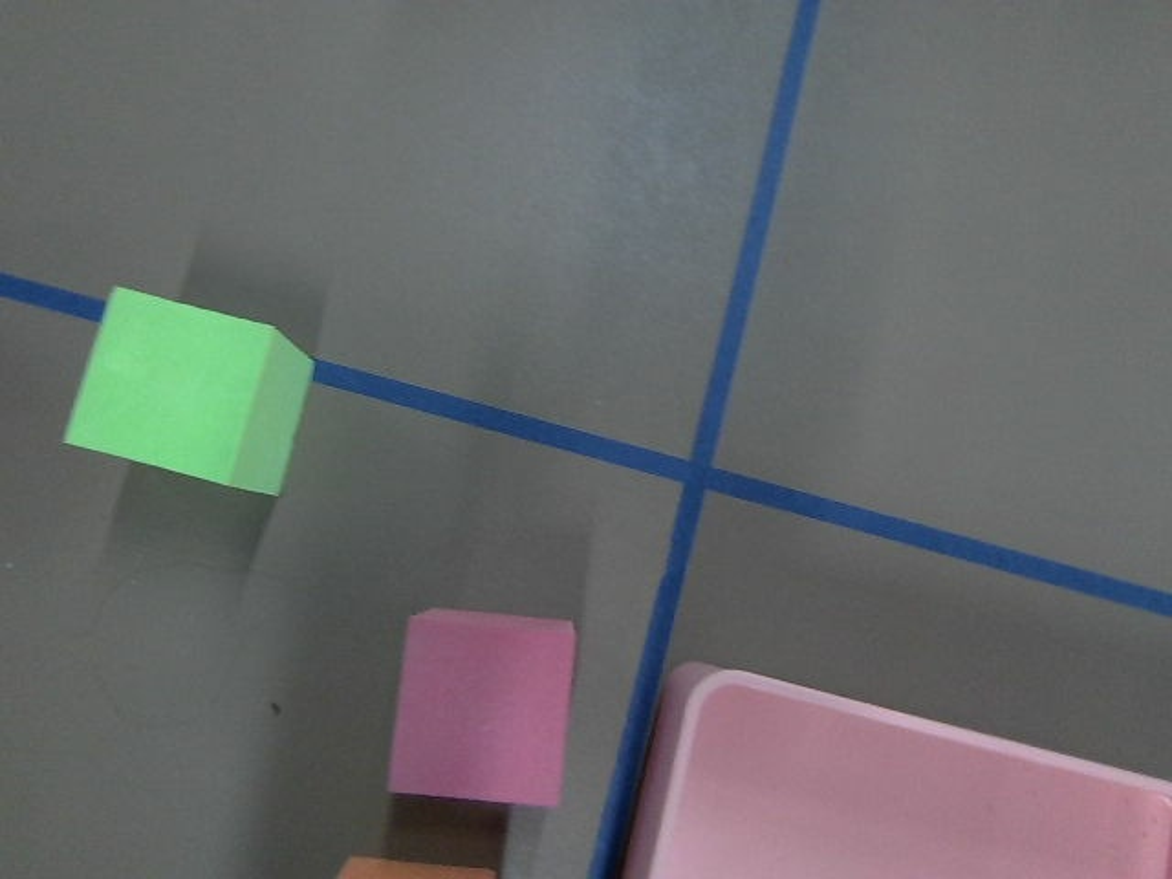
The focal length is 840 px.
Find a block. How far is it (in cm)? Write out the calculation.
Location: (193, 392)
Edges: (89, 363), (298, 418)
Apparent size = √((298 − 89)² + (418 − 363)²) = 216 px
Real size ≈ 8.3 cm
Distance = focal length × real size ÷ apparent size = 840 × 8.3 ÷ 216 = 32.3 cm
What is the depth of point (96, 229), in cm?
39.1
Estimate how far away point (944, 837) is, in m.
0.365
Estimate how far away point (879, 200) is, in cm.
40.8
